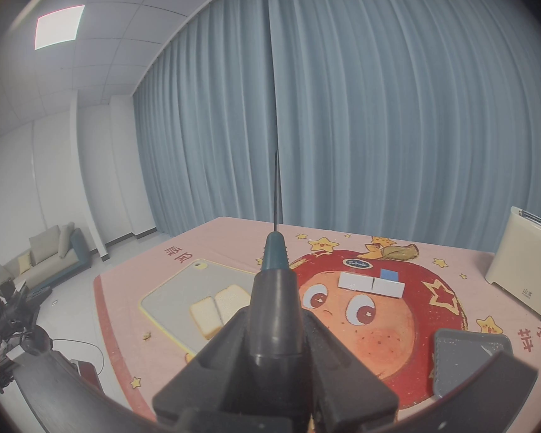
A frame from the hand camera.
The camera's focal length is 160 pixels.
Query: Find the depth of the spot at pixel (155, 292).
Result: around 11.5 in
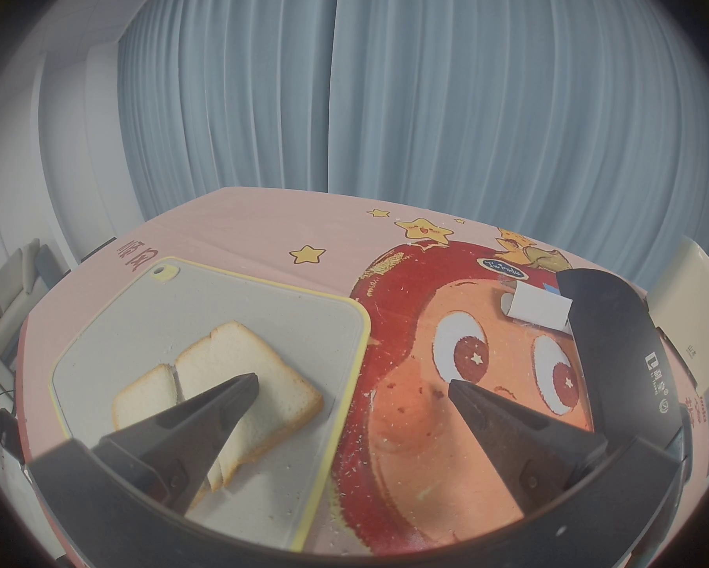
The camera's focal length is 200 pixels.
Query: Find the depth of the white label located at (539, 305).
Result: around 4.9 in
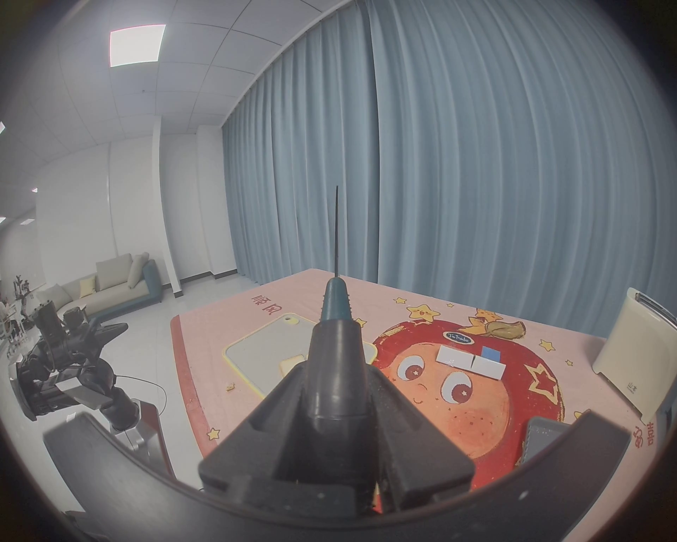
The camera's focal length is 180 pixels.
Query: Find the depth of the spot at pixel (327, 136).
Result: around 45.3 in
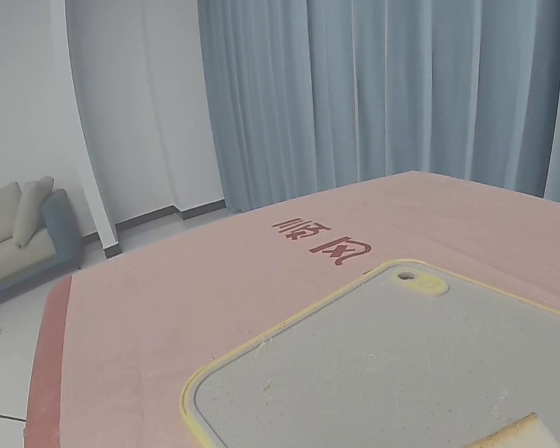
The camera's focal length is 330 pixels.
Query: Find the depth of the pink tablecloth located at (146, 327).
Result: around 9.5 in
